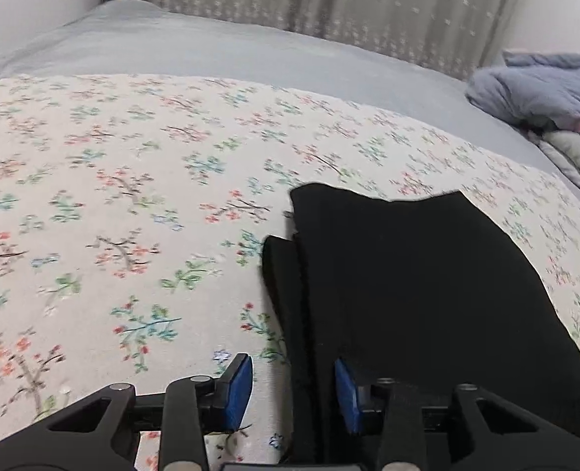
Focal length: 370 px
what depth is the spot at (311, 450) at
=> 13.3 cm
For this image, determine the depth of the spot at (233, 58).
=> 65.7 cm
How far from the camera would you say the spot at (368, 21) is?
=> 189.3 cm
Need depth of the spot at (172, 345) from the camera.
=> 19.2 cm
